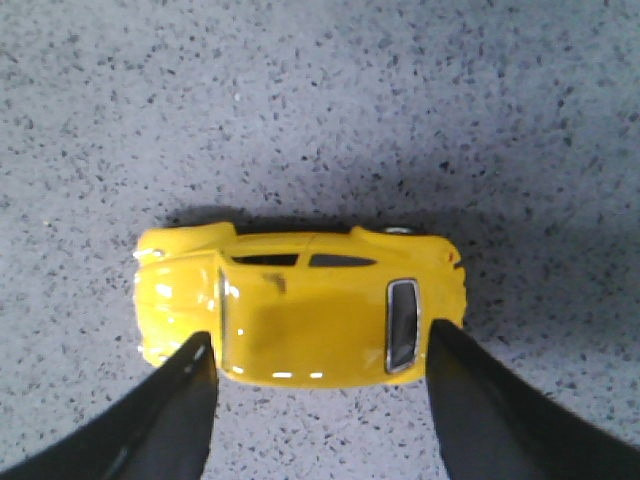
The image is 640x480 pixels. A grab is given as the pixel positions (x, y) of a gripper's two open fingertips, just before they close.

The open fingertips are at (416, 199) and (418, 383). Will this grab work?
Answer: Yes

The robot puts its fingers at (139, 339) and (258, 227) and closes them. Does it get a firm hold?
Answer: No

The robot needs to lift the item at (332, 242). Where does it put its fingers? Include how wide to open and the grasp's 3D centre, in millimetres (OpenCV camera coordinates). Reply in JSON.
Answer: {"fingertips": [[268, 413], [299, 155]], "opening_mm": 87, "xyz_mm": [-11, 20, 161]}

